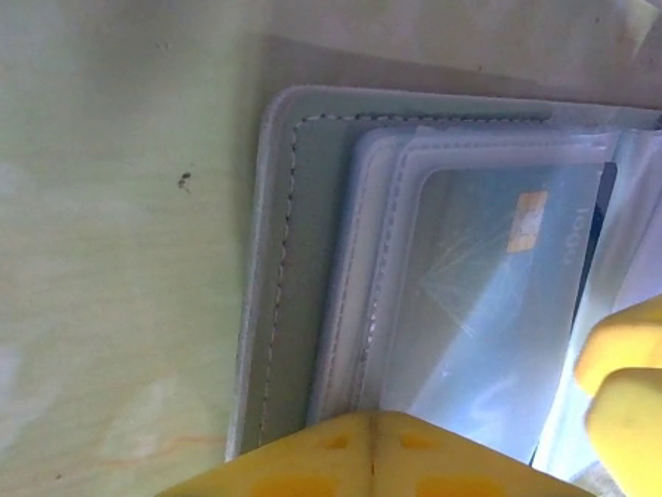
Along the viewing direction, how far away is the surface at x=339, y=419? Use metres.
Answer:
0.087 metres
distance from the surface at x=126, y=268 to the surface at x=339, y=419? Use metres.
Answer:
0.038 metres
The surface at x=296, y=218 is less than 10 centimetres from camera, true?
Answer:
yep
